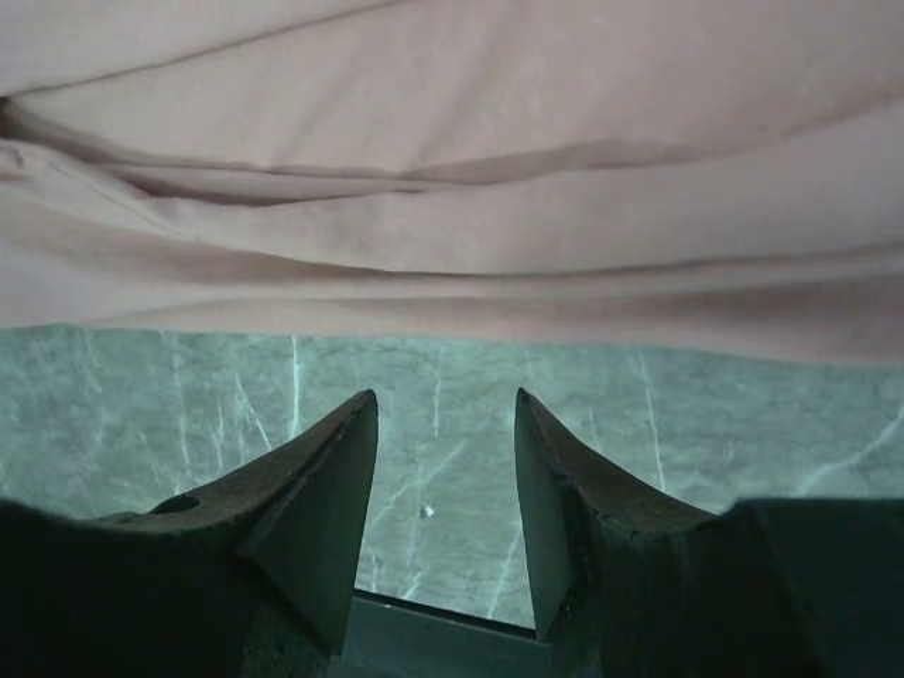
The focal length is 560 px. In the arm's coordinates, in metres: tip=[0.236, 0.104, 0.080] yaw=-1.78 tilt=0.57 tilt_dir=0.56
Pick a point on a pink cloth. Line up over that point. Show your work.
Pink cloth: pixel (670, 173)
Where the gripper would land: (527, 305)
Error right in the image ≈ 0.042 m
Error up in the image ≈ 0.052 m
Image right, in the arm's axes = (cos(yaw), sin(yaw)) = (cos(-1.78), sin(-1.78)) = (-0.208, -0.978)
Image up, in the arm's axes = (-sin(yaw), cos(yaw)) = (0.978, -0.208)
Move = error right × image right + error up × image up = 0.042 × (-0.208, -0.978) + 0.052 × (0.978, -0.208) = (0.042, -0.052) m
Target = tip + move = (0.236, 0.104) + (0.042, -0.052) = (0.278, 0.052) m
Length of the move = √(0.042² + (-0.052)²) = 0.067 m
Lined up to begin with (within 0.02 m)? 0.067 ≥ 0.02, so no
